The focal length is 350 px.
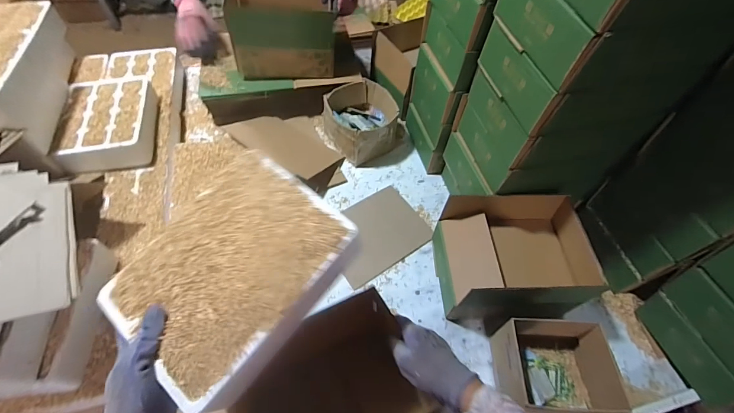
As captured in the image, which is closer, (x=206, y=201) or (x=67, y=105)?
(x=206, y=201)

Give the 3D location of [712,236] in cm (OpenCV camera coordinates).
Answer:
(55.8, 4.8, 57.1)

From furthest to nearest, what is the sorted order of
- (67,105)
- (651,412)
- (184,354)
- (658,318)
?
(67,105) → (658,318) → (651,412) → (184,354)

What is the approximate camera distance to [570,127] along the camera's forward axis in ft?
2.514

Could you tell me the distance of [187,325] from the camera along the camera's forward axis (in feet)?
1.187

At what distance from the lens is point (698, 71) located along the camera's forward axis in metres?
0.535

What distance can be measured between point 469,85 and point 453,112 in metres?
0.075

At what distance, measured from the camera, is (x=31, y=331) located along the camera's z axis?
513mm

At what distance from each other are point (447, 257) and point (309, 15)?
32.92 inches

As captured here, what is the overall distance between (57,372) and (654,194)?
3.467 ft

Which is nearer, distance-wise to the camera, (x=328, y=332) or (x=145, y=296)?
(x=145, y=296)

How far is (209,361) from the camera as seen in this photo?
1.134 feet

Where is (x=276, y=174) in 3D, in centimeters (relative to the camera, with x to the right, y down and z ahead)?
(-11.0, -3.9, 43.0)

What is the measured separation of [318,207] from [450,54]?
50.9 cm

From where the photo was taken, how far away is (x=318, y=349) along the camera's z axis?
0.638m

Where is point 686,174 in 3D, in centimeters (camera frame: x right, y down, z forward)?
(55.2, -5.5, 61.1)

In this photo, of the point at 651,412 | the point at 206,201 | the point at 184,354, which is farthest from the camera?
the point at 651,412

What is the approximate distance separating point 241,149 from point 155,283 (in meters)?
0.555

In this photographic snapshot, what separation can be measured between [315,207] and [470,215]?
415 millimetres

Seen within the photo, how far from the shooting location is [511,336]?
1.985 ft

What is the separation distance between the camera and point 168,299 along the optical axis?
377mm

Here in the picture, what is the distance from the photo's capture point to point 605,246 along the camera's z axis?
775 mm

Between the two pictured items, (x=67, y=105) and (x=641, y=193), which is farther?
(x=67, y=105)
